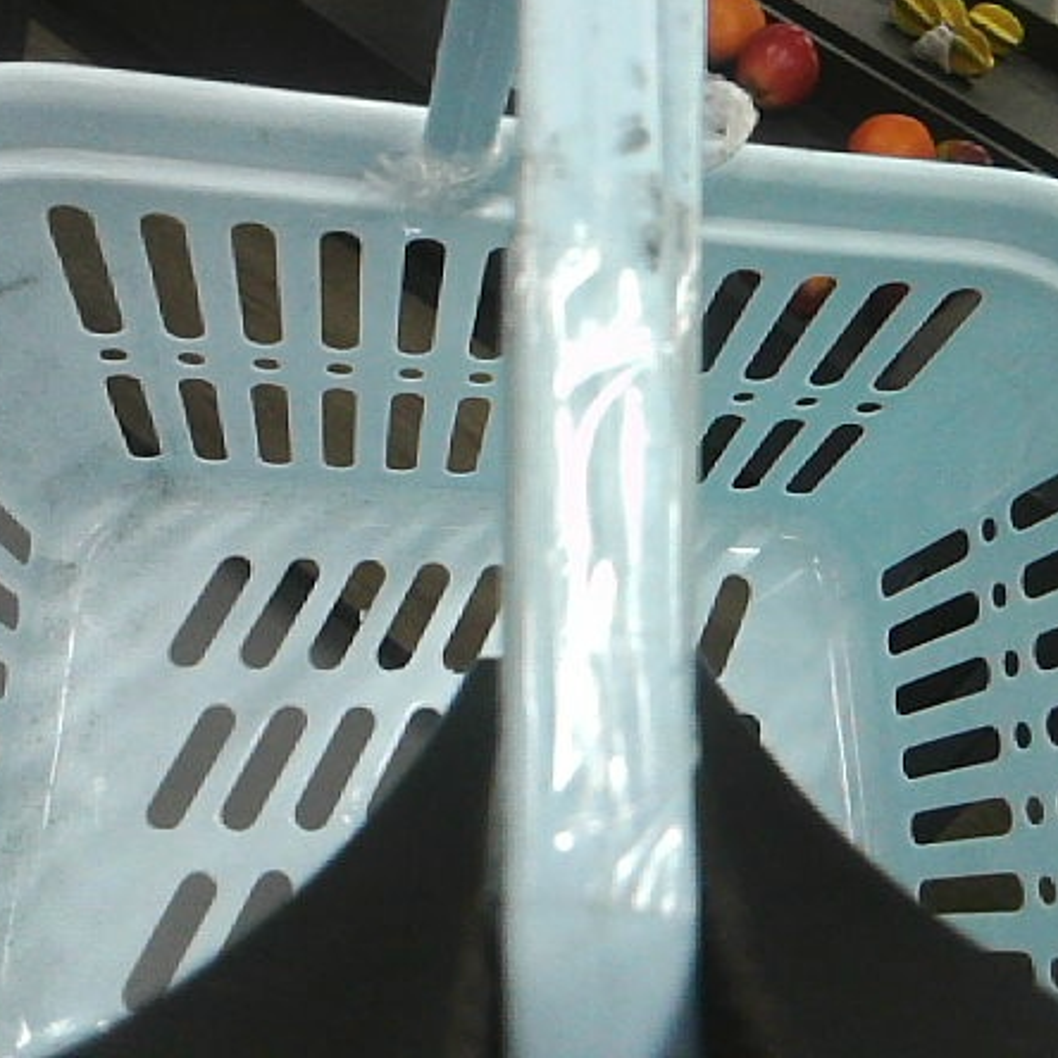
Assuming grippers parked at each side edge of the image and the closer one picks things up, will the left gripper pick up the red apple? no
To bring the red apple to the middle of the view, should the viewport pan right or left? right
